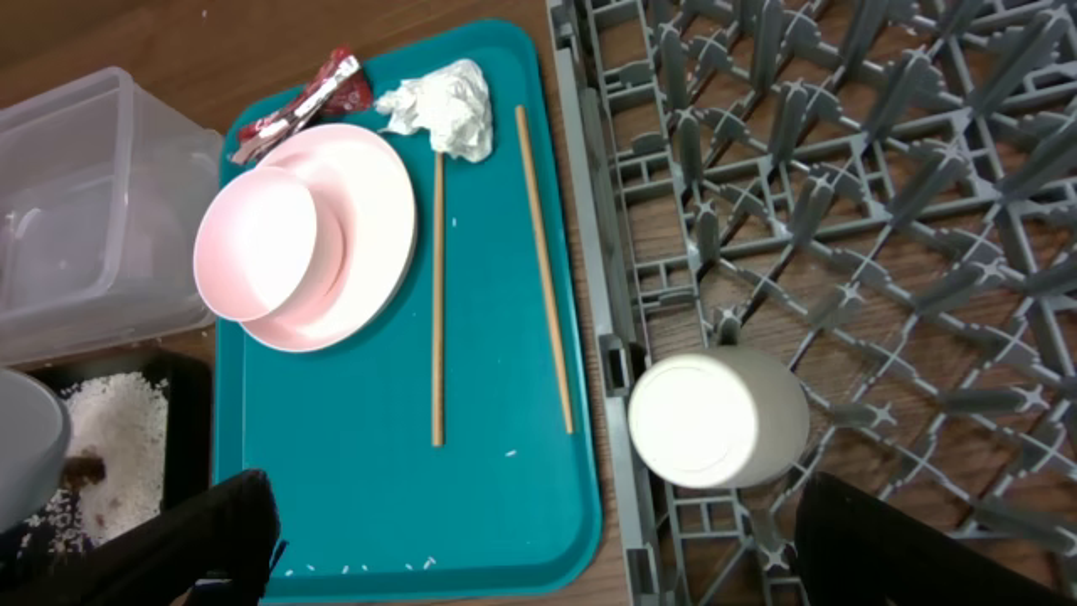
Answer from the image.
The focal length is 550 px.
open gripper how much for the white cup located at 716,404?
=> A grasp on the white cup located at 716,404 requires a jaw opening of about 5.7 cm.
